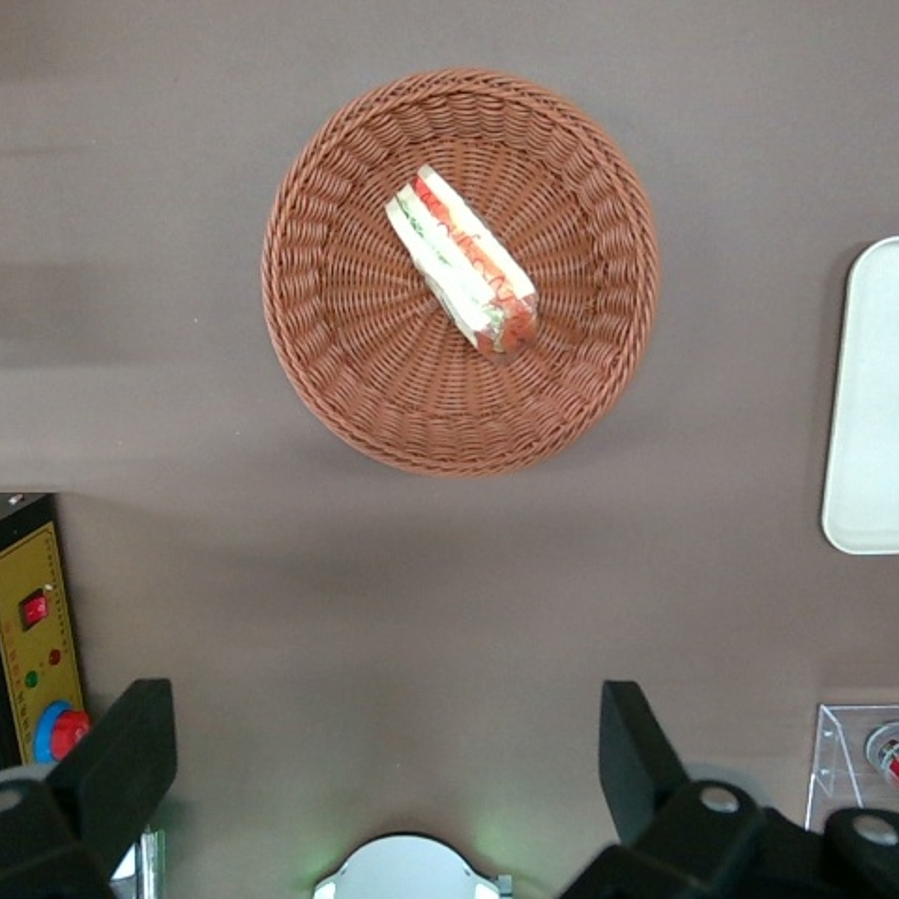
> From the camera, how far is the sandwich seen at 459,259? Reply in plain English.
49.6 cm.
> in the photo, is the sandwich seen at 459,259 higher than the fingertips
Yes.
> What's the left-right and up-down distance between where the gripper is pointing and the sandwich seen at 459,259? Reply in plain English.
Shift 2.3 cm right and 13.1 cm up.
